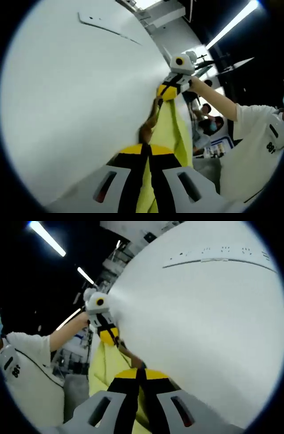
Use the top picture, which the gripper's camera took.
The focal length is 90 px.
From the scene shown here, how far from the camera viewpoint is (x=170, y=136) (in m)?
0.20

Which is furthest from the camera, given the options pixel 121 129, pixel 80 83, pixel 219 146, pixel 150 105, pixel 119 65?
pixel 219 146

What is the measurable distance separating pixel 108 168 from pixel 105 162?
0.065 feet

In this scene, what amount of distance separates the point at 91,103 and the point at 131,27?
0.41 metres

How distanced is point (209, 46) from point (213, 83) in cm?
196.4

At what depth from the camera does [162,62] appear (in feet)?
1.73

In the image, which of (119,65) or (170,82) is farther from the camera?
(170,82)

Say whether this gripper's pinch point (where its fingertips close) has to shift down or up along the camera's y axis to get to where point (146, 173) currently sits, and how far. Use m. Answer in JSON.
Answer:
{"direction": "down", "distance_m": 0.040}

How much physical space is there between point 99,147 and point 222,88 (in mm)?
5561

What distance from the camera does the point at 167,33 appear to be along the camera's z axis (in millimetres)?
3553

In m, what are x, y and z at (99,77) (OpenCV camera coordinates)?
(-0.056, -0.034, 0.104)

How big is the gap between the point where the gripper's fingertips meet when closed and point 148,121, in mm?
35

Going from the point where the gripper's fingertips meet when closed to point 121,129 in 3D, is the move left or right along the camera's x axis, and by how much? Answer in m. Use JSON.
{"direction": "left", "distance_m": 0.026}

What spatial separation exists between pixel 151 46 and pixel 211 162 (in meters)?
0.75

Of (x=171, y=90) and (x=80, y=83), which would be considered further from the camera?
(x=171, y=90)

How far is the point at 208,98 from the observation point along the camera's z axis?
1.070 feet

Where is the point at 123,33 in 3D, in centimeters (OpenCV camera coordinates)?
(-6.6, -20.9, 21.3)

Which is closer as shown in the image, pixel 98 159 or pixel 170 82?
pixel 98 159

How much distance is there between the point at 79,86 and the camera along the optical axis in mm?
76

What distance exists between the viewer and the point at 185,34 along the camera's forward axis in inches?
130.73

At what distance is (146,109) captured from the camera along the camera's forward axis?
0.17m

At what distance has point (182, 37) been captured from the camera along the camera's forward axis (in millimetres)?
3436

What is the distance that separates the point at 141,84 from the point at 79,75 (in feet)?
0.42

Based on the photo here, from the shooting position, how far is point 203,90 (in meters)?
0.32

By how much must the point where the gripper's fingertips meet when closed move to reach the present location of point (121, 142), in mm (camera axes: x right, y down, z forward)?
(-24, -8, -27)

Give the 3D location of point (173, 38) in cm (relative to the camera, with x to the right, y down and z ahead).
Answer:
(133.4, -317.8, 359.7)

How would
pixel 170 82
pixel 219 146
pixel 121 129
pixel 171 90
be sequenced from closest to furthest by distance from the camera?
pixel 121 129 < pixel 171 90 < pixel 170 82 < pixel 219 146
